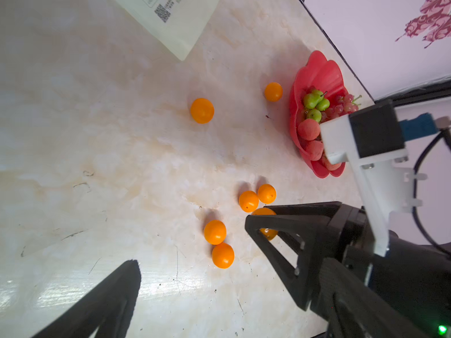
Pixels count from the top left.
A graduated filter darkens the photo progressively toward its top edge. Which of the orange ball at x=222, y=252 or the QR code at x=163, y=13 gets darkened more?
the QR code

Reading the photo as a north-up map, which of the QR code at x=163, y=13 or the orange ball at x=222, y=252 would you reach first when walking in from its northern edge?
the QR code

